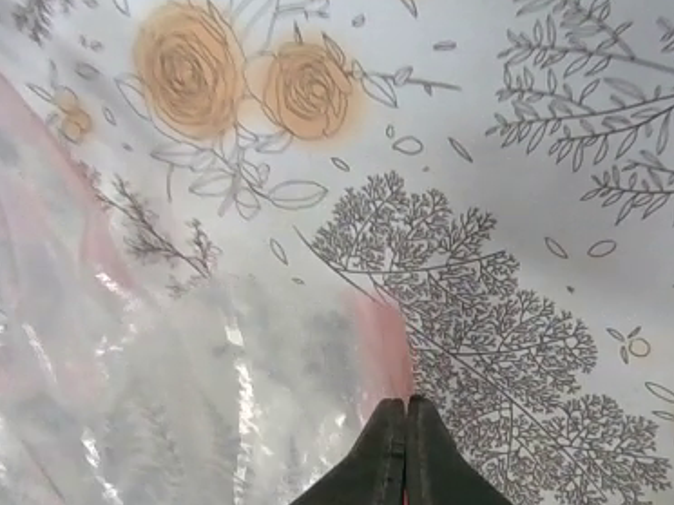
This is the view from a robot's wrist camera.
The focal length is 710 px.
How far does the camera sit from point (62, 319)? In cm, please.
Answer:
28.5 centimetres
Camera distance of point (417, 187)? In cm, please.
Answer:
20.2 centimetres
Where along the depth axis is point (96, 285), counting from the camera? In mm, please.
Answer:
271 millimetres
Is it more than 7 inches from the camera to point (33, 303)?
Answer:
yep
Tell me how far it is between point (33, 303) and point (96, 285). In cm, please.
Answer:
3.6 centimetres
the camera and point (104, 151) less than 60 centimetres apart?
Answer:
yep
